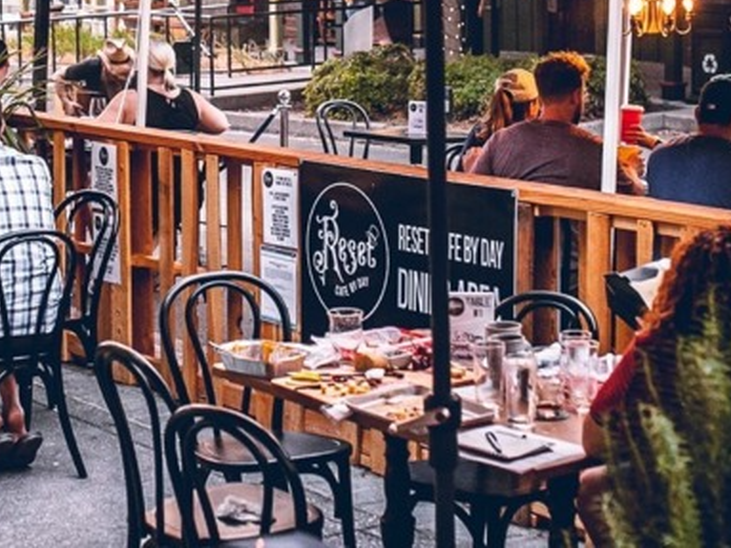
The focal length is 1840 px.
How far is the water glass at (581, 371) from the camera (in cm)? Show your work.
Opposite edges: (579, 330), (579, 413)
Actual size ≈ 23.2 cm
Apparent size = 413 - 330 = 83 px
Depth = focal length × actual size / apparent size = 1840 × 23.2 / 83 = 514.3 cm
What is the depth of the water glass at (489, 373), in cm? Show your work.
Opposite edges: (490, 337), (496, 409)
Actual size ≈ 20.3 cm
Apparent size = √((496 - 490)² + (409 - 337)²) = 72 px
Depth = focal length × actual size / apparent size = 1840 × 20.3 / 72 = 518.8 cm
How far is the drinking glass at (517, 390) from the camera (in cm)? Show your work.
Opposite edges: (522, 351), (522, 428)
Actual size ≈ 21.0 cm
Apparent size = 428 - 351 = 77 px
Depth = focal length × actual size / apparent size = 1840 × 21.0 / 77 = 501.8 cm
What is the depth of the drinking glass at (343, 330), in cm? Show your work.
Opposite edges: (349, 307), (349, 360)
Actual size ≈ 16.6 cm
Apparent size = 360 - 307 = 53 px
Depth = focal length × actual size / apparent size = 1840 × 16.6 / 53 = 576.3 cm
